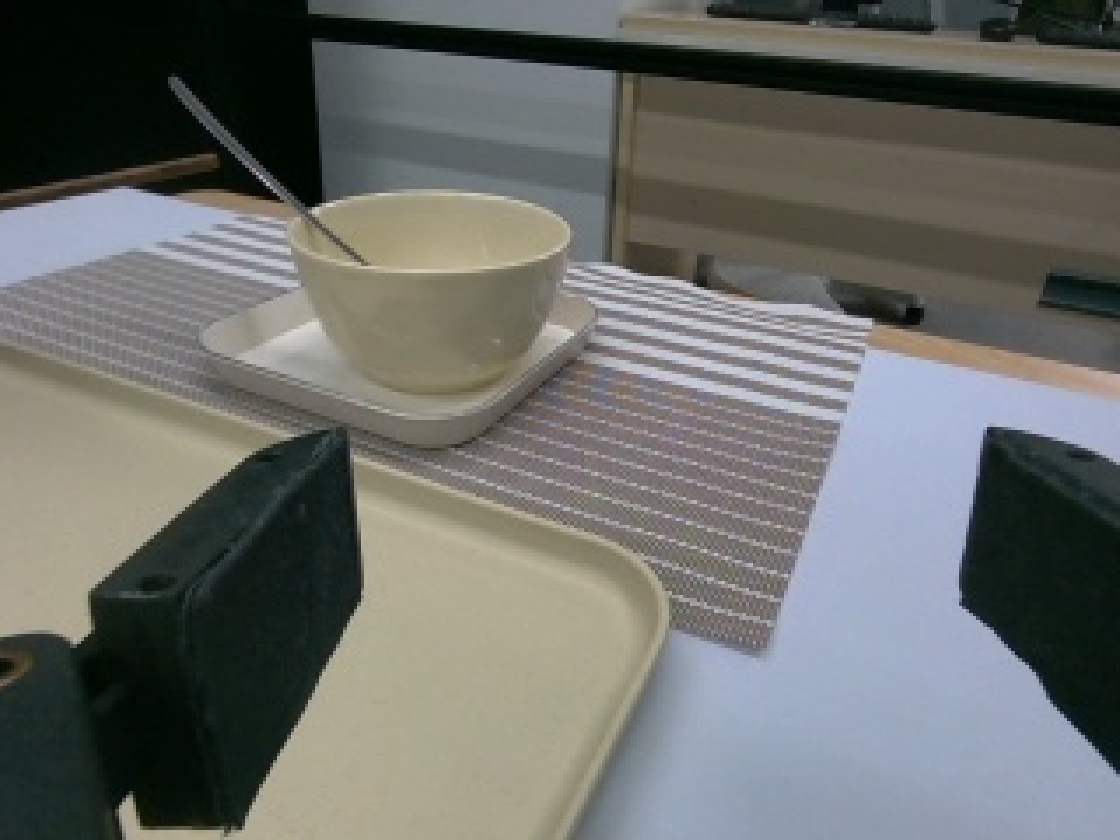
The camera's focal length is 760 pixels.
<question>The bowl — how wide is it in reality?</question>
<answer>Around 10.1 cm.</answer>
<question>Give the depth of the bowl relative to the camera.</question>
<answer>Around 29.3 cm.</answer>
